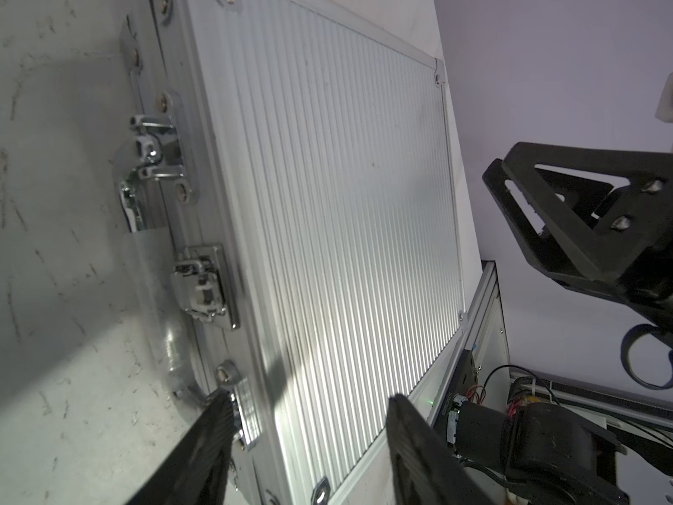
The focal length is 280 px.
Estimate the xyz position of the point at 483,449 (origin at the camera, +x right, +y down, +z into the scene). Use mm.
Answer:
(173, 217, 351)

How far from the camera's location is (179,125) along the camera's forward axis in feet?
0.286

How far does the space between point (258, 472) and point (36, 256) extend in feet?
0.378

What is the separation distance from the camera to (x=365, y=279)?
0.137 metres

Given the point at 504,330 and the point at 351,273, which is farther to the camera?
the point at 504,330

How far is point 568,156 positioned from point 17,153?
0.261 m

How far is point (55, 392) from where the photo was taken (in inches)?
3.93

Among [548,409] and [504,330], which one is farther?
[504,330]

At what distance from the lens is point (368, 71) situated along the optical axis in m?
0.139

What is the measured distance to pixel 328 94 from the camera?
0.116m

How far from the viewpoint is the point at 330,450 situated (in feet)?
0.405

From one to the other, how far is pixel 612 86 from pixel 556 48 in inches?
3.24

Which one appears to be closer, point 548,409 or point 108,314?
point 108,314

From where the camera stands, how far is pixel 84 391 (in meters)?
0.106

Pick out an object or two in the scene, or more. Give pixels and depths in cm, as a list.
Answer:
- chrome latches (204, 286): 9.0 cm

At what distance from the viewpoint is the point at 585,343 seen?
0.570 m

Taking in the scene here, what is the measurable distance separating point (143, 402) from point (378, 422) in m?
0.113

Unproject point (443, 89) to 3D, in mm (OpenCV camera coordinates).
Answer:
(79, -115, 218)
